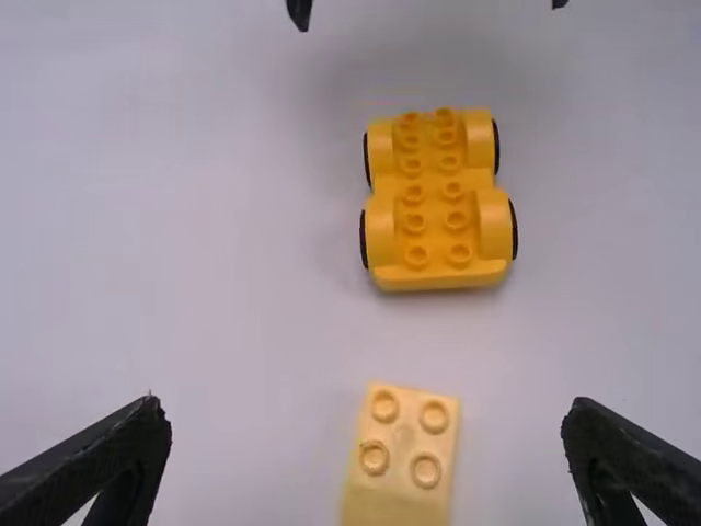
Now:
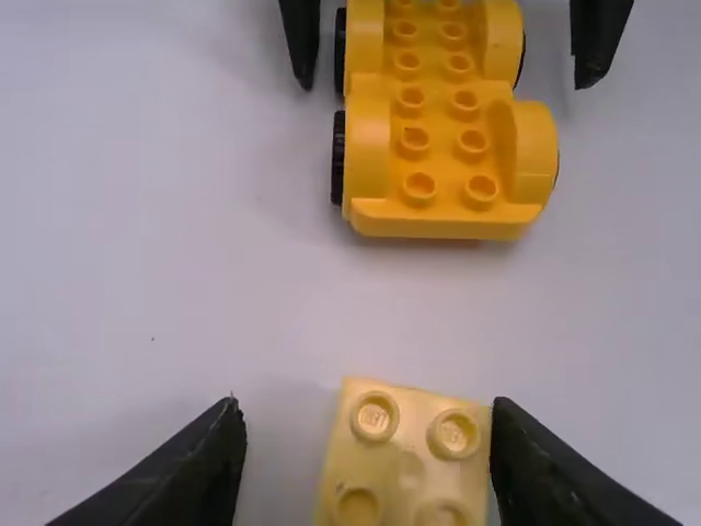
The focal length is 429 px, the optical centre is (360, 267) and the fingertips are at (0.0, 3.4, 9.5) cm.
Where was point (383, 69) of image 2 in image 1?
[396, 172]
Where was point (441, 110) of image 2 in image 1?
[436, 197]
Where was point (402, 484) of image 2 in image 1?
[401, 444]
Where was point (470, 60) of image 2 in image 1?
[457, 158]
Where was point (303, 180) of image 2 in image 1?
[346, 252]
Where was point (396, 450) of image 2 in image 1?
[397, 424]
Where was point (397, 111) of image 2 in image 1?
[403, 203]
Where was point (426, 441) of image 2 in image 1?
[416, 419]
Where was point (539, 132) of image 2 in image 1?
[497, 210]
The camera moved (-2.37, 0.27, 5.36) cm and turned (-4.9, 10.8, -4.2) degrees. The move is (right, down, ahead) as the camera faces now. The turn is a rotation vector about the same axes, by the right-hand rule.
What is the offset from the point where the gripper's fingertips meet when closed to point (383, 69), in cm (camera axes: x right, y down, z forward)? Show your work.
Match in image 1: (396, 172)
Lens distortion: small
With the camera's turn undone = (396, 172) rotated by (4.9, -10.8, 4.2) degrees = (323, 133)
Shift in y = 133 - 69 = 64 px
Pixels from centre = 133 - 267 = -134 px
Depth = (focal length * move down - pixels from centre * move ahead) / shift = (429 * 0.27 - (-134) * 5.36) / 64 = (115.83 - (-718.24)) / 64 = 834.07 / 64 = 13.0 cm
Right of the camera = (x - centre x) * depth / focal length = (383 - 360) * 13.0 / 429 = 0.7 cm
Down from the camera = (y - centre y) * depth / focal length = (69 - 267) * 13.0 / 429 = -6.0 cm
From the fingertips = (right, down, depth) - fingertips = (0.7, -6.0, 13.0) - (0.0, 3.4, 9.5) = (0.7, -9.4, 3.5) cm
Between the fingers? no
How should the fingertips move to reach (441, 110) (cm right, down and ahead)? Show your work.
Match in image 1: (436, 197)
Lens distortion: small
With the camera's turn undone = (436, 197) rotated by (4.9, -10.8, 4.2) degrees = (361, 163)
Shift in x = 361 - 441 = -80 px
Pixels from centre = 361 - 360 = 1 px
Depth = (focal length * move right - pixels from centre * move ahead) / shift = (429 * (-2.37) - 1 * 5.36) / (-80) = (-1016.73 - 5.36) / (-80) = -1022.09 / (-80) = 12.8 cm
Right of the camera = (x - centre x) * depth / focal length = (441 - 360) * 12.8 / 429 = 2.4 cm
Down from the camera = (y - centre y) * depth / focal length = (110 - 267) * 12.8 / 429 = -4.7 cm
From the fingertips = (right, down, depth) - fingertips = (2.4, -4.7, 12.8) - (0.0, 3.4, 9.5) = (2.4, -8.1, 3.3) cm
Between the fingers? no
